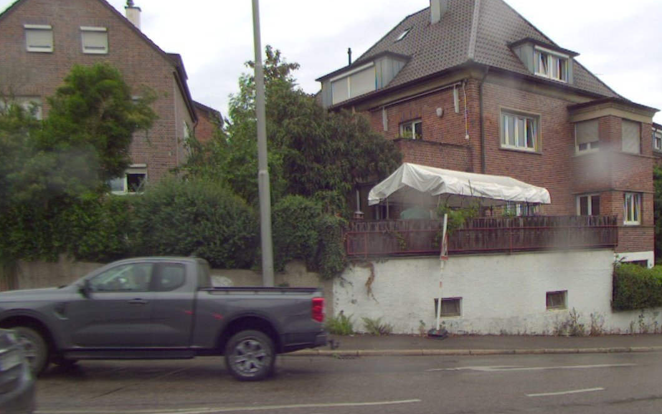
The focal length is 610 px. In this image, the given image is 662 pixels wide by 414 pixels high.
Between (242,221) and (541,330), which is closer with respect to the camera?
(242,221)

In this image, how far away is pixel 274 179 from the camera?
1960 centimetres

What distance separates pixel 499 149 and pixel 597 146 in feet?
15.5

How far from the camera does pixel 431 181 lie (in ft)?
53.2

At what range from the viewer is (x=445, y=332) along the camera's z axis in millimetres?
15678

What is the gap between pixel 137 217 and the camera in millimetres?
15449

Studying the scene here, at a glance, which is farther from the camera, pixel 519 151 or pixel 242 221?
pixel 519 151

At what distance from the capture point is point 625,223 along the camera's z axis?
24750 mm

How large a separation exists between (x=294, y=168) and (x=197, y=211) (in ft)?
13.8

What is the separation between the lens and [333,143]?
19.3 m

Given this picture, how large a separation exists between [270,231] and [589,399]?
903 cm

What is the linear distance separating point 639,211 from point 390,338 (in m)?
15.8

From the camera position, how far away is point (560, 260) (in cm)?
1679

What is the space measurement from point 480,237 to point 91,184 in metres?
10.1

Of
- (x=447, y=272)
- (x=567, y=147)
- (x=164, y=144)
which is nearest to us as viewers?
(x=447, y=272)

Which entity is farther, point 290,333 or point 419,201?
point 419,201

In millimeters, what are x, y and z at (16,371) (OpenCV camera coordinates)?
(-2479, 1259, 4962)

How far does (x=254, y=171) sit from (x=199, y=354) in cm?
903

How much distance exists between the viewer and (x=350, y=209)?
21775 mm

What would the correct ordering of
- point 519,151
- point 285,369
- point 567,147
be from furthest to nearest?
point 567,147 → point 519,151 → point 285,369

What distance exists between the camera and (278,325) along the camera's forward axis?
9.53 m

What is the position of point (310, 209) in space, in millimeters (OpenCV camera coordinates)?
(-502, 68, 15729)

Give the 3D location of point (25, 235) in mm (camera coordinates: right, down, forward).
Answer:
(-7953, 763, 16727)
